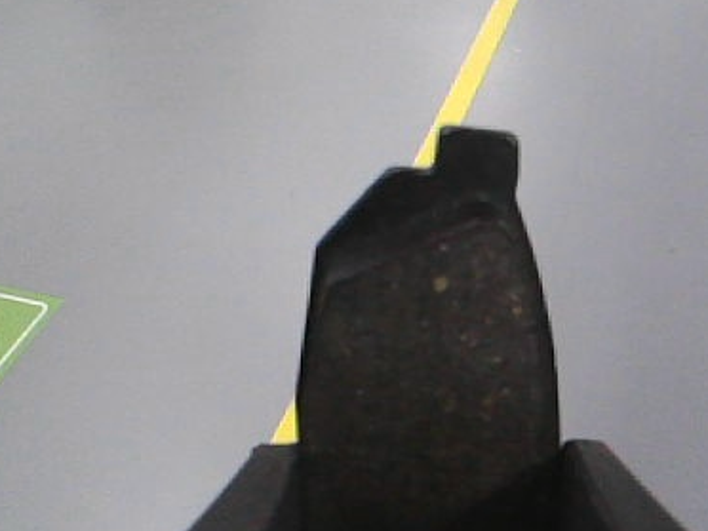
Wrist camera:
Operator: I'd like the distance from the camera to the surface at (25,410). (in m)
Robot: 1.472 m
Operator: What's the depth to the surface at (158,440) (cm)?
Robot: 140.0 cm
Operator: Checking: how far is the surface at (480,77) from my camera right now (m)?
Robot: 2.062 m
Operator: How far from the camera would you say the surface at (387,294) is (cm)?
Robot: 12.4 cm
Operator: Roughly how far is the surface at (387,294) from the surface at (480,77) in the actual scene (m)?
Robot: 2.002 m
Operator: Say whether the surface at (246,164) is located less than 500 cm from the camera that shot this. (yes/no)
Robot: yes
